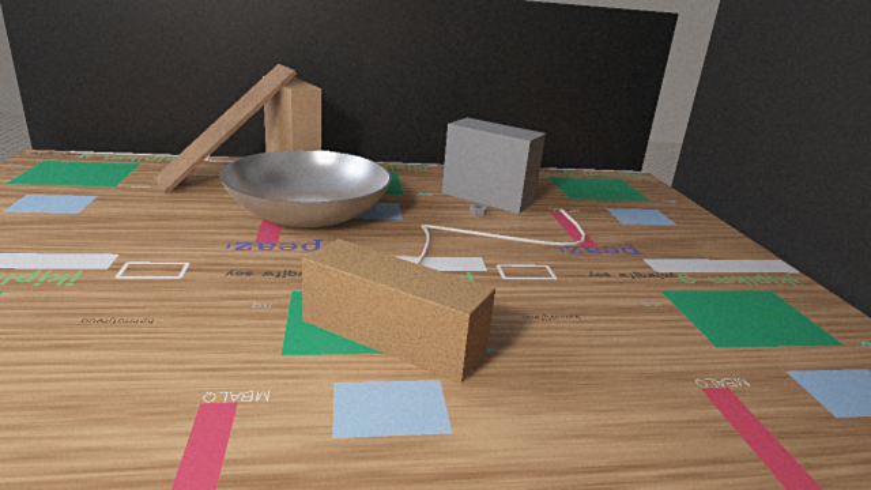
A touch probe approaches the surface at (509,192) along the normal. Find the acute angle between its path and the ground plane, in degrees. 0 deg
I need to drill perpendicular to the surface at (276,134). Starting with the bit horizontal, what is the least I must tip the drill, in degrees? 0 deg
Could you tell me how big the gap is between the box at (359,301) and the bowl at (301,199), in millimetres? 105 millimetres
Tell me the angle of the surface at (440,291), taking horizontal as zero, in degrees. 0 deg
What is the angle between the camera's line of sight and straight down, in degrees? 65 deg
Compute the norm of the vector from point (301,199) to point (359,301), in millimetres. 307 millimetres
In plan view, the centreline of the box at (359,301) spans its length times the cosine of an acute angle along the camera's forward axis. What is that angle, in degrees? 64 deg
